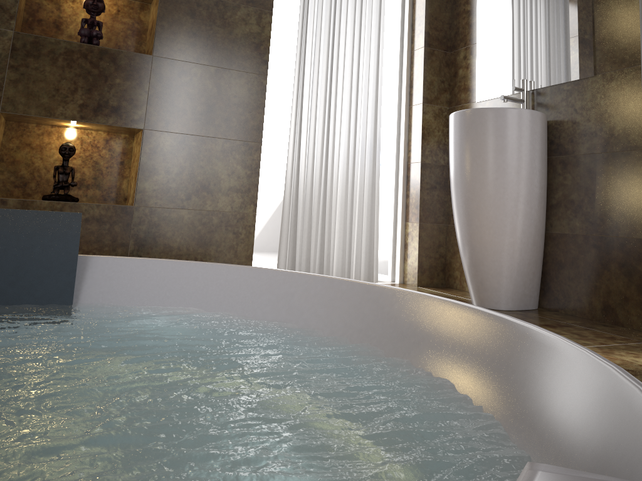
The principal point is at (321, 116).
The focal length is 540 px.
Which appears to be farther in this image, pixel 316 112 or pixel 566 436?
pixel 316 112

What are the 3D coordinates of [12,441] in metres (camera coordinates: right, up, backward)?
(-0.37, -0.39, -0.65)

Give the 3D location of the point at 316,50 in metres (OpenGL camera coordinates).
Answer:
(-0.03, 0.36, -2.94)

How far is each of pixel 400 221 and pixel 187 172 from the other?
135cm

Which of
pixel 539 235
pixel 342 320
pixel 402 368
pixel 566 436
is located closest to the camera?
pixel 566 436

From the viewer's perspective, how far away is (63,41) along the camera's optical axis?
243 cm

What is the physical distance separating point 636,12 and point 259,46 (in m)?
1.76

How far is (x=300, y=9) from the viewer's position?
9.66 feet

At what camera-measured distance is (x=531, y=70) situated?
2794mm

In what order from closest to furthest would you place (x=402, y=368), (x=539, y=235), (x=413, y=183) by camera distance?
(x=402, y=368) < (x=539, y=235) < (x=413, y=183)

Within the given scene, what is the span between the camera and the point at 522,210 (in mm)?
2401

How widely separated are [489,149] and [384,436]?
1848 mm

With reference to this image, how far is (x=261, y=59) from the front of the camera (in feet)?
9.34

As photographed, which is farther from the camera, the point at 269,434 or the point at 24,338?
the point at 24,338

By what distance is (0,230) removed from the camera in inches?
60.4

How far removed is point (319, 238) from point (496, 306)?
904 millimetres

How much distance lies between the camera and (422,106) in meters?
3.27

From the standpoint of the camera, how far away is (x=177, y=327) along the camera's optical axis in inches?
49.8

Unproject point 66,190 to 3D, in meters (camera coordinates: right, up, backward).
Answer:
(-1.12, -0.33, -2.39)

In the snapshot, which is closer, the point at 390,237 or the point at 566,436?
the point at 566,436

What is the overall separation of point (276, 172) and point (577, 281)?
3428 mm

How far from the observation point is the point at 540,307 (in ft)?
8.38

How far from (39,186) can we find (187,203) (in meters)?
0.70
